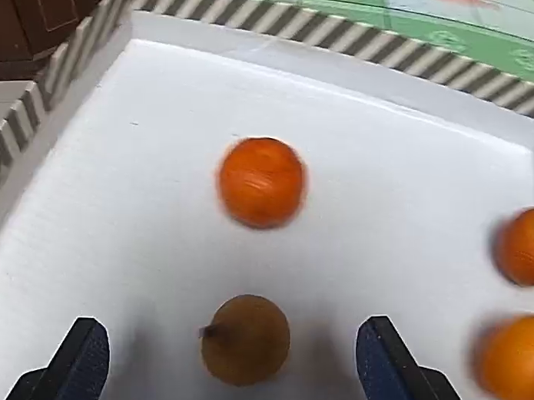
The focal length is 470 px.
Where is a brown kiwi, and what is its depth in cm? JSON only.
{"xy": [243, 344], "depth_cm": 13.2}
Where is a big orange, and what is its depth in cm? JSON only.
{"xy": [525, 361], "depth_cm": 12.5}
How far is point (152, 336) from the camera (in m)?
0.152
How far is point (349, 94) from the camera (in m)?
0.219
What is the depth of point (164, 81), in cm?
21.8
